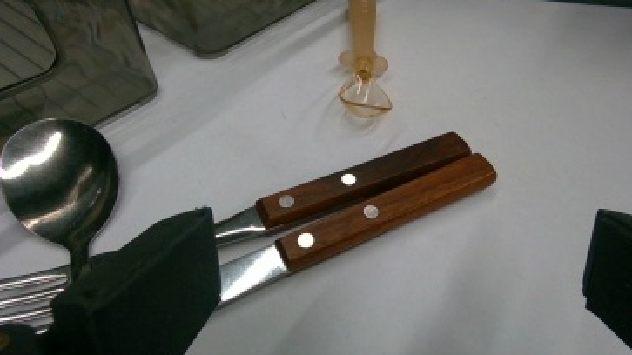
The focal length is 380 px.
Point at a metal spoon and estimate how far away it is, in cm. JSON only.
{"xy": [60, 173], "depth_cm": 13.6}
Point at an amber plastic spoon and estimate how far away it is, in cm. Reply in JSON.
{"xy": [364, 84], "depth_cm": 20.6}
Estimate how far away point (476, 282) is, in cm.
14.5
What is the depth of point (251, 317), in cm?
12.7
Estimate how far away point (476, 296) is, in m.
0.141
